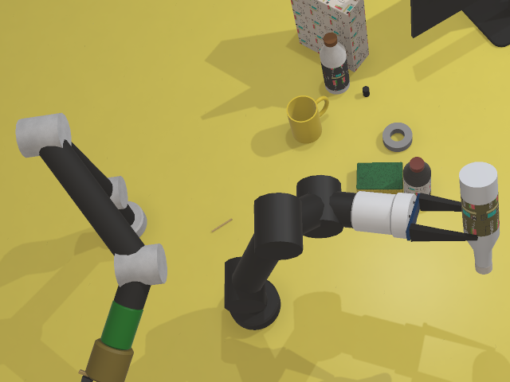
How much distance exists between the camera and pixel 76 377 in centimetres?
185.5

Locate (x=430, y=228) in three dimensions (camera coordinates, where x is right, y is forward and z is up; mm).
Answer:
(298, 1492, -63)

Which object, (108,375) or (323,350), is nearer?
(108,375)

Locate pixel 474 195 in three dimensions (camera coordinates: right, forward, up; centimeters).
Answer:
(35.1, 140.6, -0.7)

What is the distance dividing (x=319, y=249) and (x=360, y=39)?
1.623 feet

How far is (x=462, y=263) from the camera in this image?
1821 millimetres

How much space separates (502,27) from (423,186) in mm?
484

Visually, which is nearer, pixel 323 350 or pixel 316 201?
pixel 316 201

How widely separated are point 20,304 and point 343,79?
2.906 ft

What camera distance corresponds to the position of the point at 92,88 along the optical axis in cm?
218.3

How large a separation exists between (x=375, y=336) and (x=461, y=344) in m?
0.170

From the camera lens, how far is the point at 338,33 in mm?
1971

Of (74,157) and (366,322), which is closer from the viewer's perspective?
(74,157)

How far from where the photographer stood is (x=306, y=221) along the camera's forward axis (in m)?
1.508

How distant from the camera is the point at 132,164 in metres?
2.065

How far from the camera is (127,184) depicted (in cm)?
204.4

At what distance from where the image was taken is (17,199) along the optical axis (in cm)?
207.7

